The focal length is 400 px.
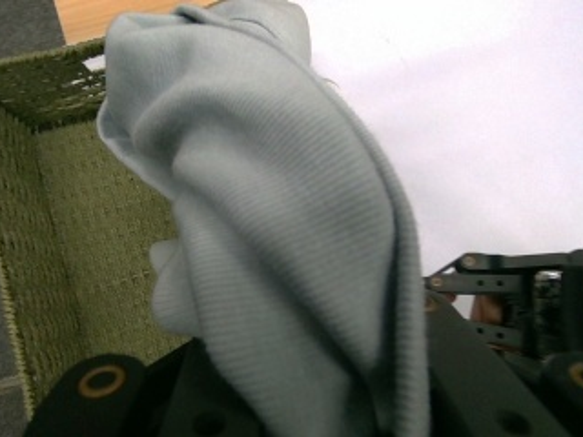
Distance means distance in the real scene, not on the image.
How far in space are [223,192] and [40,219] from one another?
36.7 centimetres

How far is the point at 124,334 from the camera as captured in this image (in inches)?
15.09

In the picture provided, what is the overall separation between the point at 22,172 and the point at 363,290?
0.390 meters

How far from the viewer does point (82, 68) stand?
13.25 inches

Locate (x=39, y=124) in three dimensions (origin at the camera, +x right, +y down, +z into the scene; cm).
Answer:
(-26.2, -9.8, 39.2)

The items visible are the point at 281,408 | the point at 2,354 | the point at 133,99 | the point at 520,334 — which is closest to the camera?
the point at 281,408

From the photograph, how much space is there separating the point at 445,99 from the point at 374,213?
0.447 metres

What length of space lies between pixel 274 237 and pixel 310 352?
2.1 cm

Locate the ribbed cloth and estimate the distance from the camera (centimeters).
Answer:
(288, 226), 6.4 centimeters

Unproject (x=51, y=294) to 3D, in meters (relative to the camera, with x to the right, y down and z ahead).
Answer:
(-0.212, 0.067, 0.334)

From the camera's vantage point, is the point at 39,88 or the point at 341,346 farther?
the point at 39,88

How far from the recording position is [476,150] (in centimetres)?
45.8

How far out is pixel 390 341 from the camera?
67 mm

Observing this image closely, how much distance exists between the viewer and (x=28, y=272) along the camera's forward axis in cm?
30.7

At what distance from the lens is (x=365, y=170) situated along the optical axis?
6.6cm

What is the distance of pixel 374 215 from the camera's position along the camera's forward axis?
65 millimetres

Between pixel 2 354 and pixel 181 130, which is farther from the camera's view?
pixel 2 354

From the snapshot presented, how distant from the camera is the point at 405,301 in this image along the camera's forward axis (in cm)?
6.5
